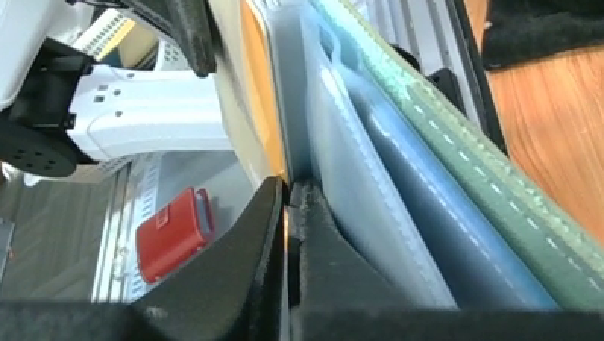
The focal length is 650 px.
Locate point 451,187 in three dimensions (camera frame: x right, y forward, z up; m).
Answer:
(0.022, 0.096, -0.002)

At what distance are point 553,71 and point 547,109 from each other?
33 mm

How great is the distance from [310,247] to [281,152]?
0.035 m

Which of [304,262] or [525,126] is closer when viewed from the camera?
[304,262]

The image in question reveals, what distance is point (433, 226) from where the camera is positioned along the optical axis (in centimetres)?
9.9

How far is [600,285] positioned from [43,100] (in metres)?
0.472

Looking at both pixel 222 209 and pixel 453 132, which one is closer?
pixel 453 132

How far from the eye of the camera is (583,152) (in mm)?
461

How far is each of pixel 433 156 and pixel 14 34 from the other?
364mm

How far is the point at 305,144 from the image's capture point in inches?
5.11

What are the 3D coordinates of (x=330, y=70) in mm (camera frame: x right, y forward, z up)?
(5, 107, 17)

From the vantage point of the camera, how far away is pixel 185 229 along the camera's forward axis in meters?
0.736

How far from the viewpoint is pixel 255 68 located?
0.123 m

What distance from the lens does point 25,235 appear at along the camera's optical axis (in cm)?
348.4

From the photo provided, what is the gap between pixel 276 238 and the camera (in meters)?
0.110

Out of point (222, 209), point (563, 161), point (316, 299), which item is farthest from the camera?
point (222, 209)

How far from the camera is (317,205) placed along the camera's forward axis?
0.124 m

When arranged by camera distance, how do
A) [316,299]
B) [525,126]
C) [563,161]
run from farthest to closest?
[525,126] → [563,161] → [316,299]

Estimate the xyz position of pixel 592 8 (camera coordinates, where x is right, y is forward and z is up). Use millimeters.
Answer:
(220, 478, 123)

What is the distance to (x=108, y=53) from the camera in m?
0.767

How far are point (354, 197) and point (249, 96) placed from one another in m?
0.038

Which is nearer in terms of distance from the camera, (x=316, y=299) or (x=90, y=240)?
(x=316, y=299)

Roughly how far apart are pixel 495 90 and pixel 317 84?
46.4 cm
